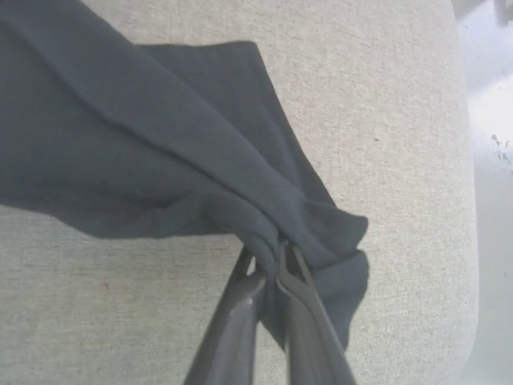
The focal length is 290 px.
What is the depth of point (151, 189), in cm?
13.7
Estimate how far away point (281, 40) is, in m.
0.181
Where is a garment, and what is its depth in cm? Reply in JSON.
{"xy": [116, 136], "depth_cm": 13.5}
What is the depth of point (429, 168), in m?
0.220
